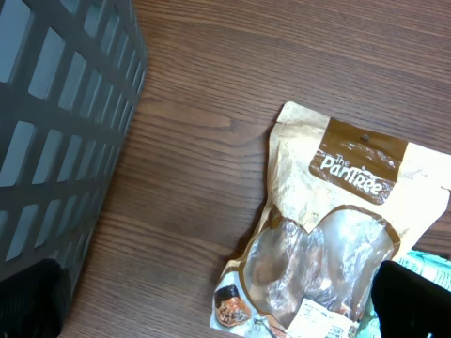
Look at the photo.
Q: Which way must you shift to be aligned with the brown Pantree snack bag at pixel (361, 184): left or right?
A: Right
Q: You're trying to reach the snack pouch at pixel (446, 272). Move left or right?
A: Right
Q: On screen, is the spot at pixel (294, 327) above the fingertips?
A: No
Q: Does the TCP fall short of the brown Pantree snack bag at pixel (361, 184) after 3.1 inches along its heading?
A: Yes
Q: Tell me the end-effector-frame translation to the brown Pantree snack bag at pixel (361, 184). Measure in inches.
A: Right: 5.1 inches, down: 2.1 inches, forward: 6.3 inches
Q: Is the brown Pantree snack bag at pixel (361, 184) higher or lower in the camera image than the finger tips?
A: Higher
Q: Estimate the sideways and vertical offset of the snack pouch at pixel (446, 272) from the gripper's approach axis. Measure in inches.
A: Right: 8.1 inches, down: 4.9 inches
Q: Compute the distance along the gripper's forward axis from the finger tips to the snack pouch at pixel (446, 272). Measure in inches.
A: 5.0 inches
